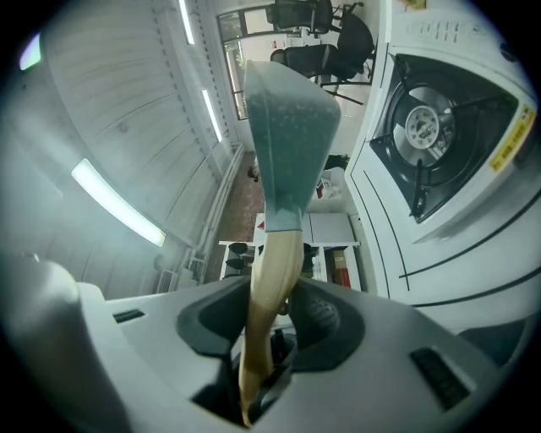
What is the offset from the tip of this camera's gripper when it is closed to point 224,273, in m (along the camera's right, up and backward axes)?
(-0.568, -0.674, -1.332)

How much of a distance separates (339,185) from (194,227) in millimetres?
2849

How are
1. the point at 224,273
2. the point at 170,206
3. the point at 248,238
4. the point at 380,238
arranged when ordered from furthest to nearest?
1. the point at 248,238
2. the point at 170,206
3. the point at 224,273
4. the point at 380,238

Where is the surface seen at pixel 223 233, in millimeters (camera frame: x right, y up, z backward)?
(-960, -391, -2471)

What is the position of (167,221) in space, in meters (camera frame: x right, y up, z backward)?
(-1.514, -0.110, -1.572)

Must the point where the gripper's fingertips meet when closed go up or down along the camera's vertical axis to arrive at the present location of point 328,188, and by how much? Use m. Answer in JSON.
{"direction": "up", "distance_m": 0.549}

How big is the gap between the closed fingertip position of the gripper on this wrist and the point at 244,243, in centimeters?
160.7

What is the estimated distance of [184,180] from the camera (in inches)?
77.14

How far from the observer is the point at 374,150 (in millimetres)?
215

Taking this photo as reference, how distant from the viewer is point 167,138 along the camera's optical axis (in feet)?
4.86

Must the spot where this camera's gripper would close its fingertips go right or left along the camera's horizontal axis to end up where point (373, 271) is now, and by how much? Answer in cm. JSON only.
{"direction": "right", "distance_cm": 118.0}

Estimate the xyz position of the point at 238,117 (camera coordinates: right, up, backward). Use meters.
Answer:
(-0.997, 2.994, -3.314)

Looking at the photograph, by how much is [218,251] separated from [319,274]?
5.917 feet

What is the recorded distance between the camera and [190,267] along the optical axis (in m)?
1.73

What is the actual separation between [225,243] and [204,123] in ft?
8.62

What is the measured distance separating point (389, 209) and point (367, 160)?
0.18 m

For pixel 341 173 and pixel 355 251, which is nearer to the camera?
pixel 355 251

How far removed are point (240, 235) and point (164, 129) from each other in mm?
2232

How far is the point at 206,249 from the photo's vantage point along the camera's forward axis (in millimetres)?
2044

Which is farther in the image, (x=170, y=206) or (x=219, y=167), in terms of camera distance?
(x=219, y=167)

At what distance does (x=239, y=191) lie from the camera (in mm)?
3122

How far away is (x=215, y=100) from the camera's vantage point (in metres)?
2.58

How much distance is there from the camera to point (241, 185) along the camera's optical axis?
3.24 m

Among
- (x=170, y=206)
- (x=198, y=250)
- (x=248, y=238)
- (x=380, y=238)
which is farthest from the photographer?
(x=248, y=238)

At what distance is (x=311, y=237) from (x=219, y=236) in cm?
176.7

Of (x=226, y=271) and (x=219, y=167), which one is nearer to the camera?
(x=226, y=271)

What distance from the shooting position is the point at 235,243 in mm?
1636
